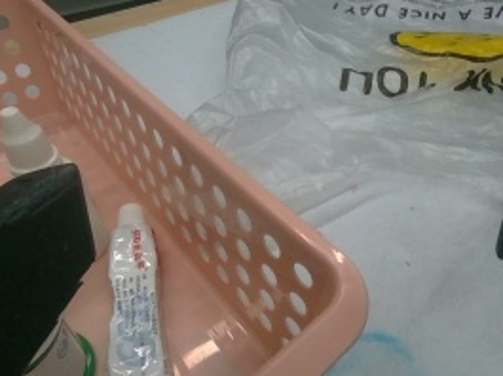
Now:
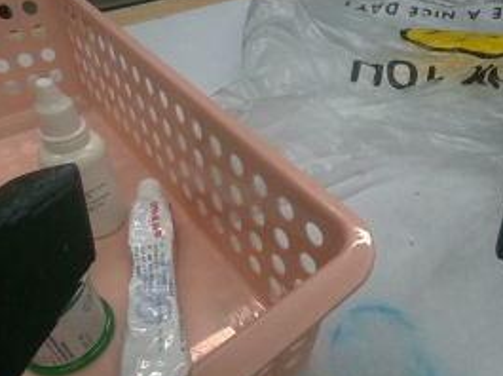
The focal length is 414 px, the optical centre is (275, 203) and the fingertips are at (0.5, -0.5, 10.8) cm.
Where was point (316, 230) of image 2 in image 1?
[304, 271]
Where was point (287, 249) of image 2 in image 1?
[275, 287]
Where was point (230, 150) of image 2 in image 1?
[211, 181]
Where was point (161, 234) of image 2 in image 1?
[143, 265]
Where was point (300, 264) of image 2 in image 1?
[290, 303]
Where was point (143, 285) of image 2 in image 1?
[125, 323]
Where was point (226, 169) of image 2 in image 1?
[209, 200]
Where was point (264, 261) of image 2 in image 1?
[253, 295]
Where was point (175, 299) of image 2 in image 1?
[159, 337]
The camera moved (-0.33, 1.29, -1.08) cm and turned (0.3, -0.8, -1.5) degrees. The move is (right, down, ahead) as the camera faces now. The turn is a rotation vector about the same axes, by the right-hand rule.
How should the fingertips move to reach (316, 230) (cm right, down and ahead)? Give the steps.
Same point in image 1: (304, 271)
Lens distortion: small
With the camera's turn undone = (304, 271) rotated by (-0.3, 0.8, 1.5) degrees = (308, 274)
Disparity in y = 274 - 230 = 44 px
Pixels from centre = 274 - 203 = 71 px
Depth = (focal length * move down - pixels from centre * move ahead) / disparity = (414 * 1.29 - 71 * (-1.08)) / 44 = (534.06 - (-76.68)) / 44 = 610.74 / 44 = 13.9 cm
Right of the camera = (x - centre x) * depth / focal length = (316 - 275) * 13.9 / 414 = 1.4 cm
Down from the camera = (y - centre y) * depth / focal length = (230 - 203) * 13.9 / 414 = 0.9 cm
Offset = (right, down, depth) - fingertips = (1.4, 0.9, 13.9) - (0.5, -0.5, 10.8) = (0.9, 1.4, 3.1) cm
Would the fingertips close on that exact spot? no
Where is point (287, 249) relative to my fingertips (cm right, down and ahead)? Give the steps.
Same point in image 1: (275, 287)
Lens distortion: small
With the camera's turn undone = (275, 287) rotated by (-0.3, 0.8, 1.5) degrees = (279, 289)
Disparity in y = 289 - 249 = 40 px
Pixels from centre = 289 - 203 = 86 px
Depth = (focal length * move down - pixels from centre * move ahead) / disparity = (414 * 1.29 - 86 * (-1.08)) / 40 = (534.06 - (-92.88)) / 40 = 626.94 / 40 = 15.7 cm
Right of the camera = (x - centre x) * depth / focal length = (287 - 275) * 15.7 / 414 = 0.5 cm
Down from the camera = (y - centre y) * depth / focal length = (249 - 203) * 15.7 / 414 = 1.7 cm
Offset = (right, down, depth) - fingertips = (0.5, 1.7, 15.7) - (0.5, -0.5, 10.8) = (0.0, 2.2, 4.9) cm
Would the fingertips close on that exact spot? no
